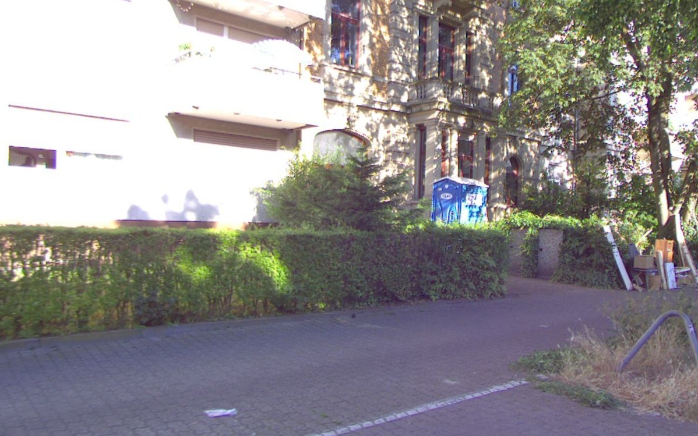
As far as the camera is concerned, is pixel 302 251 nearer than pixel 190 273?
No

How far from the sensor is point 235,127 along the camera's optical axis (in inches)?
604

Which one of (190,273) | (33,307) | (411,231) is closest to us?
(33,307)

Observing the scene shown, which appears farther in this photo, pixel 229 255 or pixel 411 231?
pixel 411 231

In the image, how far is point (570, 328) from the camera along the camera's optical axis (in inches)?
303

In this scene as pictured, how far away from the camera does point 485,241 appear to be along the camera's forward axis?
10.1 m

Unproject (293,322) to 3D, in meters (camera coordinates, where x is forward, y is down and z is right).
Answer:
(7.40, 1.29, -0.70)

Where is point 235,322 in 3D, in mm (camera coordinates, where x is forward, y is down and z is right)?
(7153, 1242, -1391)

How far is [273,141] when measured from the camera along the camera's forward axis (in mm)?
16166

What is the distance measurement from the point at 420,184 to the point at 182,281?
1287 cm

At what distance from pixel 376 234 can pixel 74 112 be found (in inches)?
322

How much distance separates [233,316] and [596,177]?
18044 millimetres

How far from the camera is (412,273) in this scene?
923 cm

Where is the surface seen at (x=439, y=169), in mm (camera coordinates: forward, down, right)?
(18121, -1465, 2861)

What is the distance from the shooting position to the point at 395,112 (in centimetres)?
1854

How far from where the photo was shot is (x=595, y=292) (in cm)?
1129

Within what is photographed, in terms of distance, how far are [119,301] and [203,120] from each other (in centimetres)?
893

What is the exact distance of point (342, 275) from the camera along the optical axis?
322 inches

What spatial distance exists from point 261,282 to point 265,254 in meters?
0.36

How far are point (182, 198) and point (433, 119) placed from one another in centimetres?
801

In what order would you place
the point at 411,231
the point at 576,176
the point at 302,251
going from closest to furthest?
the point at 302,251 → the point at 411,231 → the point at 576,176

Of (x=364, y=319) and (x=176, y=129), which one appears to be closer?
(x=364, y=319)

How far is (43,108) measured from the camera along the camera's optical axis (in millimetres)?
12655
